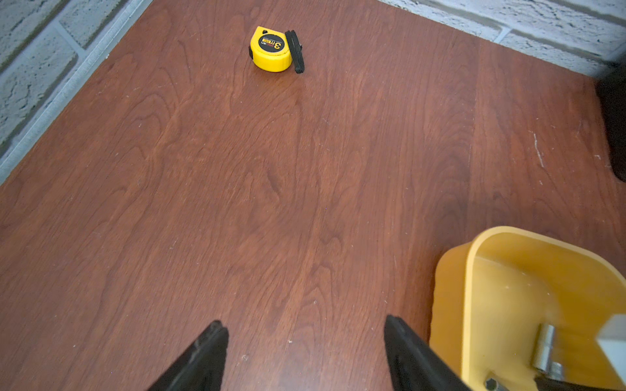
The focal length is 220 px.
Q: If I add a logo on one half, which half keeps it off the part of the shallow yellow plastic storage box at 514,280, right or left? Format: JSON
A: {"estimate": "left"}
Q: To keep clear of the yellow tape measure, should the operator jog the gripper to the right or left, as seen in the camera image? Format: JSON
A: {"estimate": "right"}
